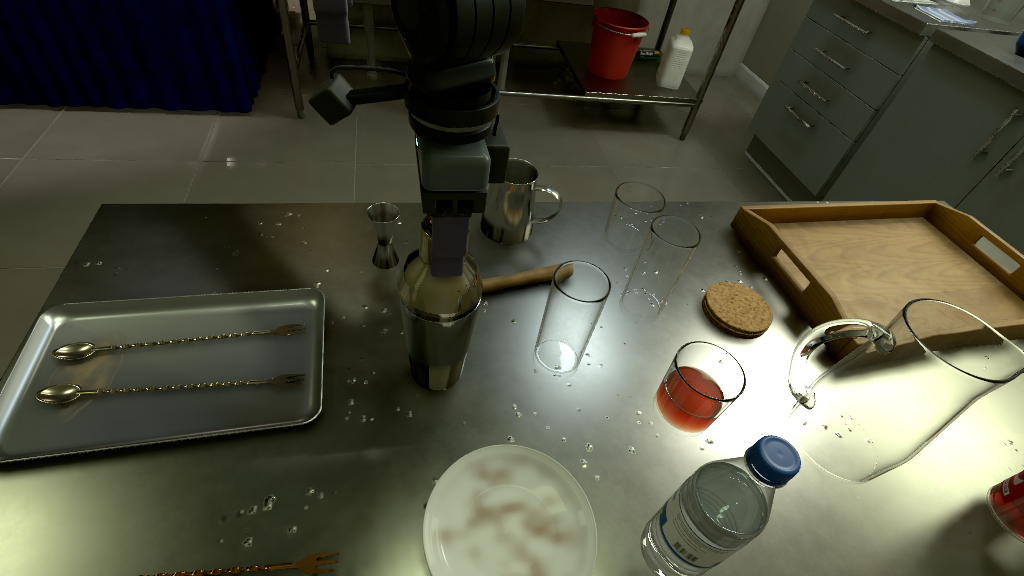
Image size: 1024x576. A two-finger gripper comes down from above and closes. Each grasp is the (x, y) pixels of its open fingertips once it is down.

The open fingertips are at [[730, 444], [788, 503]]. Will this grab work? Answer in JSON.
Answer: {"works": true}

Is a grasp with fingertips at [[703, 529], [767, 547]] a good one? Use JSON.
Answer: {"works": false, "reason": "misses"}

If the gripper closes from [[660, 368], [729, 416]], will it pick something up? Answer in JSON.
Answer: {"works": true}

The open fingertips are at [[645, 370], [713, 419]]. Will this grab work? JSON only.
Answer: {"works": false, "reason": "slips"}

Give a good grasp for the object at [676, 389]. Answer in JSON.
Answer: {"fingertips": [[657, 371], [718, 424]]}

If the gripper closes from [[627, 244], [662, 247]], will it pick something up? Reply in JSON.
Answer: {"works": true}

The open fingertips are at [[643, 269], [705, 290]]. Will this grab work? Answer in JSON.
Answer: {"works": false, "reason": "misses"}

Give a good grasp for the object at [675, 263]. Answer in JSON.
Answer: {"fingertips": [[636, 247], [691, 269]]}

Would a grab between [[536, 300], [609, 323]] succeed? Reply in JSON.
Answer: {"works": true}

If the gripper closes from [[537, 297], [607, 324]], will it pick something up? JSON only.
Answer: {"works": true}

